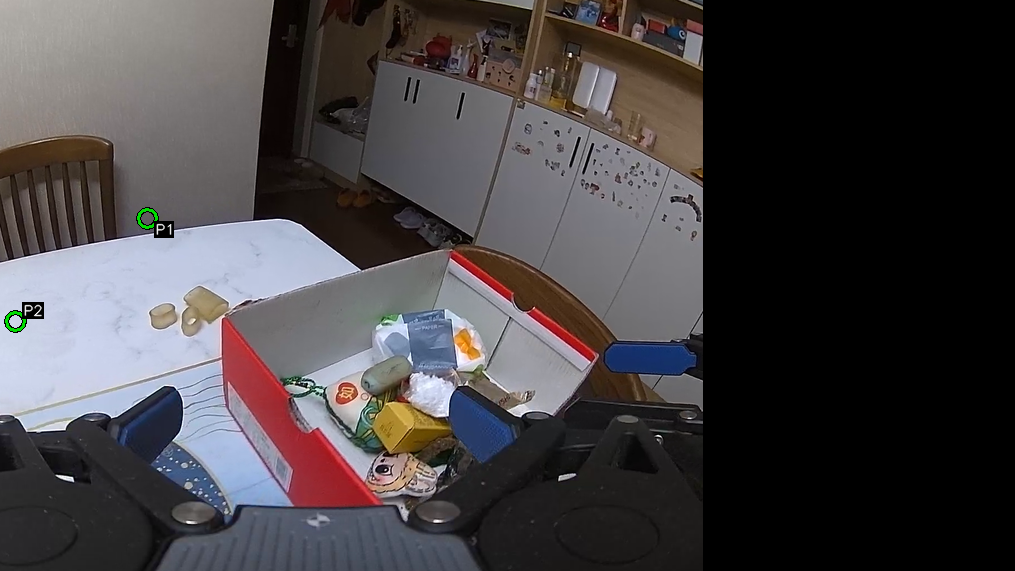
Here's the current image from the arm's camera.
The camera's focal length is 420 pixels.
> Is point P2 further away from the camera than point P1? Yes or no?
no
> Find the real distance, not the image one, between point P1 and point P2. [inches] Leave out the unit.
37.4
